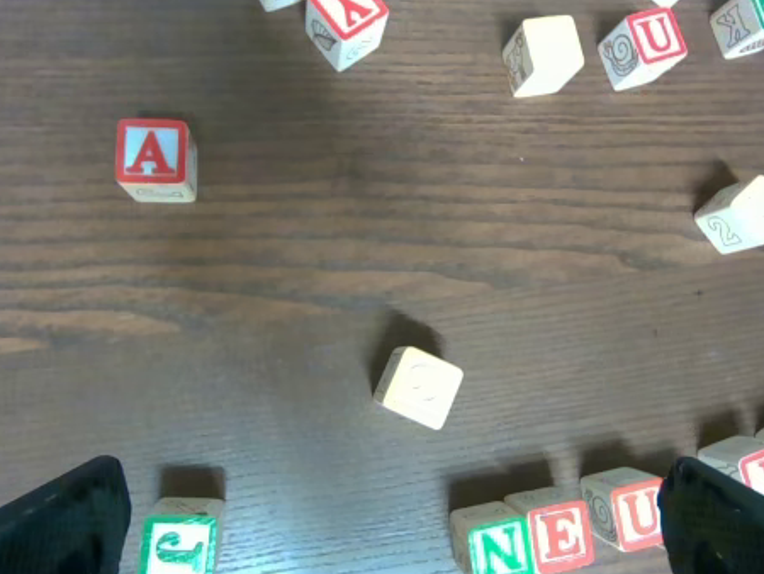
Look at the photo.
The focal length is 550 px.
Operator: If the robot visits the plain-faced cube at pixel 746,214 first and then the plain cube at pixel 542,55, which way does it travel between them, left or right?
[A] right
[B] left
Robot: B
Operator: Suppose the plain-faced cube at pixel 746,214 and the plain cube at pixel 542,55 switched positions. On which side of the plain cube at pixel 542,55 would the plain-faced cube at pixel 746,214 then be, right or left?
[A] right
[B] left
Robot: B
